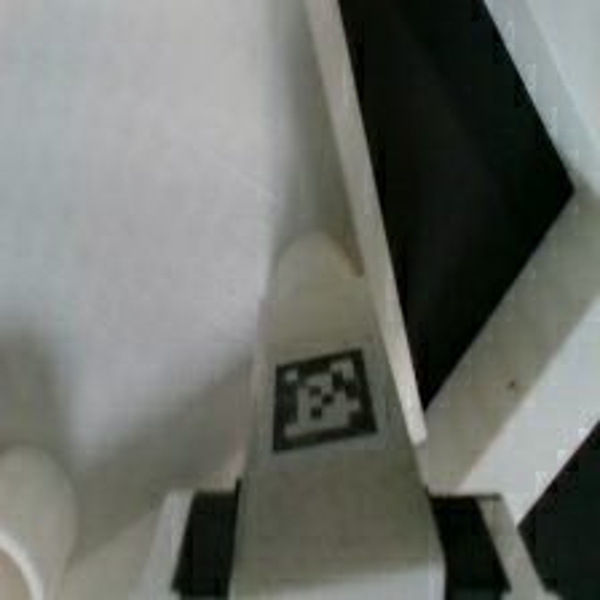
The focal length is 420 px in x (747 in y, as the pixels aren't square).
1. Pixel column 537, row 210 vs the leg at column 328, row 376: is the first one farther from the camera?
yes
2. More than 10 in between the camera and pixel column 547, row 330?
no
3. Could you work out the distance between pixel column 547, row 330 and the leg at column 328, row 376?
3 in
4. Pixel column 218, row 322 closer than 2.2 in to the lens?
no
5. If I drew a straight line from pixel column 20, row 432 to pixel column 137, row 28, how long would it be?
3 in
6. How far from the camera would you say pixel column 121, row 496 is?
5 in
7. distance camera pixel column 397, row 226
6 in
